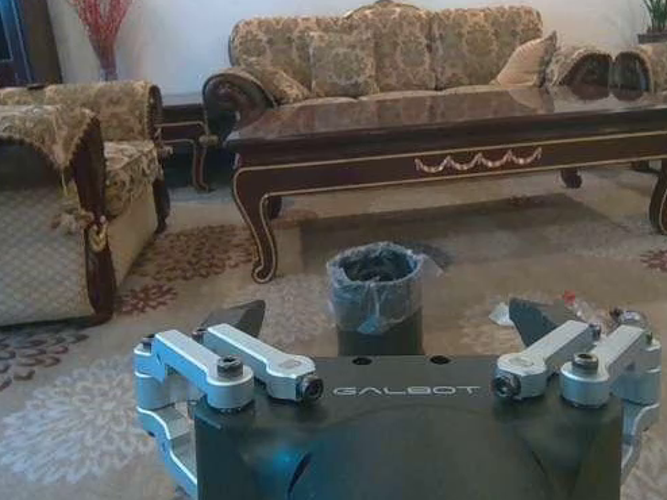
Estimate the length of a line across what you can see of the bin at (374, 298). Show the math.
Real size ≈ 21.6 cm
Opposite edges: (330, 298), (421, 298)
Size in pixels = 421 − 330 = 91 px
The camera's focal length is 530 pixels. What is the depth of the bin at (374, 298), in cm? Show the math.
Depth = focal length × real size / size in pixels = 530 × 21.6 / 91 = 125.8 cm
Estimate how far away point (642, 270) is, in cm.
176.7
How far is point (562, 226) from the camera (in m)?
2.20
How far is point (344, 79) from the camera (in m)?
3.29
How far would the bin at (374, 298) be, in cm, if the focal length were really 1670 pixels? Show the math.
Depth = focal length × real size / size in pixels = 1670 × 21.6 / 91 = 396.4 cm
